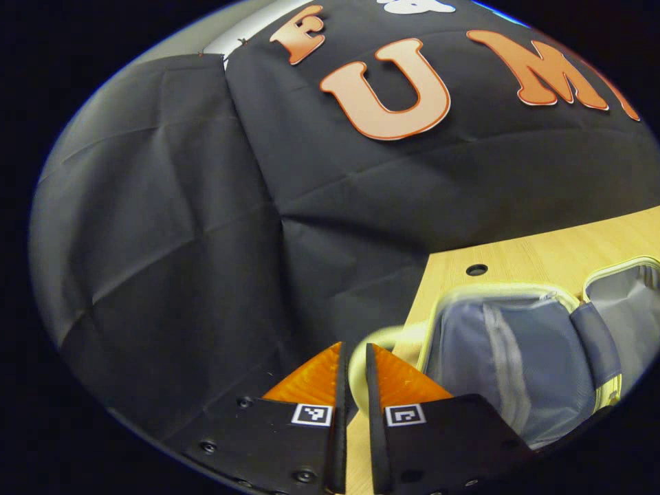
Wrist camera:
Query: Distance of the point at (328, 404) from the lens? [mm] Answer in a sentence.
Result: The camera sees the point at (328, 404) at a depth of 66 millimetres.
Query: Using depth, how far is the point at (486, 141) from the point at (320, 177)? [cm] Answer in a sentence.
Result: In the real scene, the point at (486, 141) and the point at (320, 177) are separated by 49.2 centimetres, point to point.
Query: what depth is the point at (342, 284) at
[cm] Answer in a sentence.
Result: Measured from the camera, the point at (342, 284) is 74.1 centimetres away.
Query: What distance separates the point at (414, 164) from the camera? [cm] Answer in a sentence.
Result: The camera sees the point at (414, 164) at a depth of 51.6 centimetres.
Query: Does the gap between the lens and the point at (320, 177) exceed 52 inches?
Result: No.
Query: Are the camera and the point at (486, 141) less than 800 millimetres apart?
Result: Yes.
